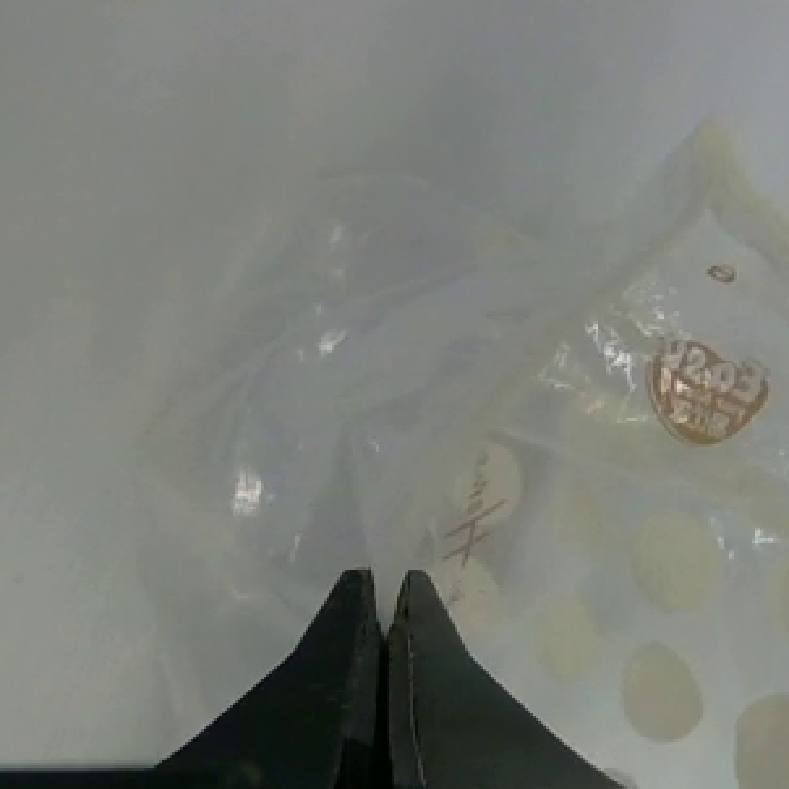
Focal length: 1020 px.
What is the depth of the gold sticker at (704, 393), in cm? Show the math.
Physical size ≈ 3.6 cm
Edge pixels: (688, 442), (717, 356)
Size in the image = √((717 - 688)² + (442 - 356)²) = 91 px
Depth = focal length × physical size / size in the image = 1020 × 3.6 / 91 = 40.4 cm
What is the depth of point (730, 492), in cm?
39.0
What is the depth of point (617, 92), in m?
0.404
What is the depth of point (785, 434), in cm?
39.5
